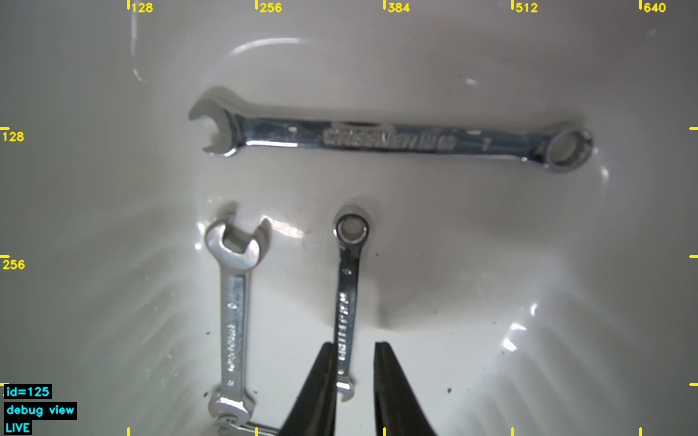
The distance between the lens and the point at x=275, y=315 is 106 millimeters.
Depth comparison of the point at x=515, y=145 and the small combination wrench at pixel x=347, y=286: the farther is the small combination wrench at pixel x=347, y=286.
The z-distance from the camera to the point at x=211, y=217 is 85 millimeters.
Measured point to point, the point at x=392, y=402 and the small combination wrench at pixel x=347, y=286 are 39 millimeters apart.
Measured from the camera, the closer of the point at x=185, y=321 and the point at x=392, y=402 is the point at x=392, y=402.
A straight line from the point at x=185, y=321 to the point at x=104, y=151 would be 71 millimeters long.
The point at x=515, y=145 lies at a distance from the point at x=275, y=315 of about 105 millimeters.
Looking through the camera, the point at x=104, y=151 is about 71 millimeters away.
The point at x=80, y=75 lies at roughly 63 millimeters from the camera.
